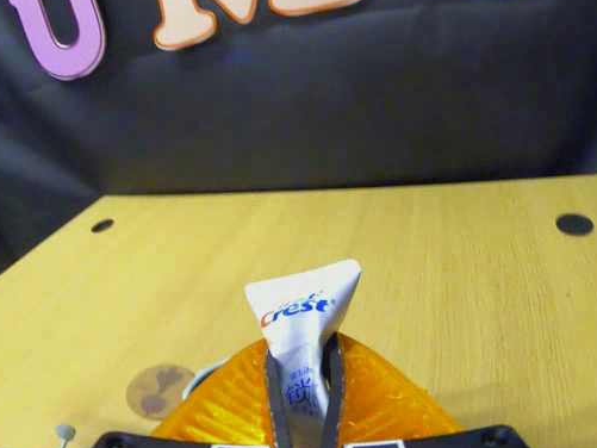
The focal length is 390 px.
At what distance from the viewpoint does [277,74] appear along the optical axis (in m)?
0.597

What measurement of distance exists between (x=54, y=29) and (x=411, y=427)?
37.64 inches

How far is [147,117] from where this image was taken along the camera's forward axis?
70.7 cm

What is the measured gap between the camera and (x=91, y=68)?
0.662 metres

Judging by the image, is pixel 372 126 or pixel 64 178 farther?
pixel 64 178

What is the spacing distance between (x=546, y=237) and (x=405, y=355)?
0.284m

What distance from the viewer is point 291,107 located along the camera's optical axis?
0.627 metres

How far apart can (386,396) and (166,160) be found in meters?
0.752

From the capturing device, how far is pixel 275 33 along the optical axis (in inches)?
21.81

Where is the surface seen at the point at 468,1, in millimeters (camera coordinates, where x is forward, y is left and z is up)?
(442, -260, 374)

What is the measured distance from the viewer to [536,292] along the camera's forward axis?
1.251 ft

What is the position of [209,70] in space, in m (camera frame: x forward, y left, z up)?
(0.620, 0.164, 0.307)

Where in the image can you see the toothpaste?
(299,311)

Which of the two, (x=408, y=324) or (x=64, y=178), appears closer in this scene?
(x=408, y=324)

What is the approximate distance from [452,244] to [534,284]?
5.55 inches

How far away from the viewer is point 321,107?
2.017ft

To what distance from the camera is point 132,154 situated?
2.532 feet
